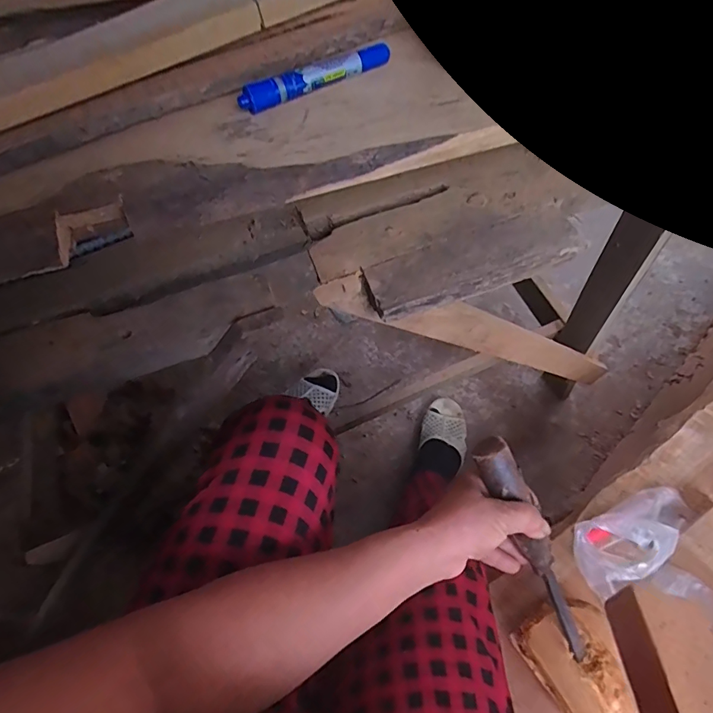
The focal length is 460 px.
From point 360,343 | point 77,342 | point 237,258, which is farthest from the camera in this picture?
point 360,343

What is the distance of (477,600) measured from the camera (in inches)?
16.36

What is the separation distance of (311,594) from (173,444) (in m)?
0.226

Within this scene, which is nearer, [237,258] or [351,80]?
[351,80]

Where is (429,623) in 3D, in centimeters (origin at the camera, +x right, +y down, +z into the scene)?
(6.2, 22.7, 38.9)

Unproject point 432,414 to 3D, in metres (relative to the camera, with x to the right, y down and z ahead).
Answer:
(0.158, 0.122, 0.959)

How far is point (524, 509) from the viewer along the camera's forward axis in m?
0.368

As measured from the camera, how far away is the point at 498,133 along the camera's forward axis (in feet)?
1.147

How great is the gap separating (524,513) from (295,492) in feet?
0.597

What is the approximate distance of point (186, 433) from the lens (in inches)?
17.53

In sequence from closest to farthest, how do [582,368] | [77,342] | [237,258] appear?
[77,342], [237,258], [582,368]

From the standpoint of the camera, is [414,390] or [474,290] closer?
[474,290]

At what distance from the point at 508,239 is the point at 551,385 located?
2.351 feet

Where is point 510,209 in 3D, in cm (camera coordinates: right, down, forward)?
(14.5, -13.9, 43.2)

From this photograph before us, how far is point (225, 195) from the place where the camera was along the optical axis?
0.337 m

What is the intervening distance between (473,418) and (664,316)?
0.564 meters

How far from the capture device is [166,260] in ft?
1.379

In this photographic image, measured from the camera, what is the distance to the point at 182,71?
0.402m

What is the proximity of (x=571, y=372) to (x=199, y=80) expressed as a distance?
2.379 ft

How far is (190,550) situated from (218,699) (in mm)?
97

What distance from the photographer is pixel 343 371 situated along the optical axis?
1.095m

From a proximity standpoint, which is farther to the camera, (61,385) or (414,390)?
(414,390)

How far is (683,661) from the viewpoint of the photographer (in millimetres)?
314
